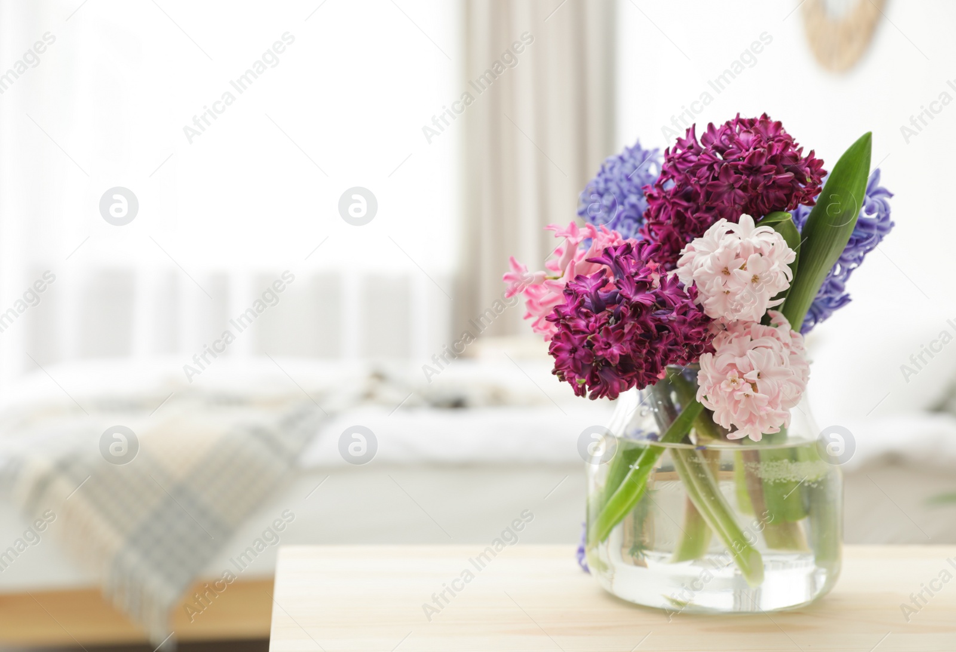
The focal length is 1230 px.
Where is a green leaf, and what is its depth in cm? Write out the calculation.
Pixel: (829, 227)
Edge pixels: (791, 325), (869, 132)
Span in the image = sqrt((869 - 791)^2 + (325 - 132)^2) = 208 px
Physical span: about 11.5 cm
Distance = focal length * physical span / span in the image = 1230 * 11.5 / 208 = 68.0 cm
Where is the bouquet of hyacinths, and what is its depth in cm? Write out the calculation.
Pixel: (707, 313)
Edge pixels: (638, 600), (737, 119)
Span in the image = sqrt((737 - 638)^2 + (600 - 119)^2) = 491 px
Physical span: about 27.0 cm
Distance = focal length * physical span / span in the image = 1230 * 27.0 / 491 = 67.6 cm
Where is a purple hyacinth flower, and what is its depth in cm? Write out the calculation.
Pixel: (852, 252)
Edge pixels: (806, 333), (879, 170)
Span in the image = sqrt((879 - 806)^2 + (333 - 170)^2) = 179 px
Physical span: about 10.4 cm
Distance = focal length * physical span / span in the image = 1230 * 10.4 / 179 = 71.5 cm
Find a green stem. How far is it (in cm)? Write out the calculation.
Pixel: (640, 478)
Edge pixels: (588, 543), (695, 402)
Span in the image = sqrt((695 - 588)^2 + (543 - 402)^2) = 177 px
Physical span: about 10.3 cm
Distance = focal length * physical span / span in the image = 1230 * 10.3 / 177 = 71.6 cm
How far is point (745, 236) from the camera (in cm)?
65.4
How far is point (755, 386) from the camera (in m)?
0.660
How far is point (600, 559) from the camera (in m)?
0.738
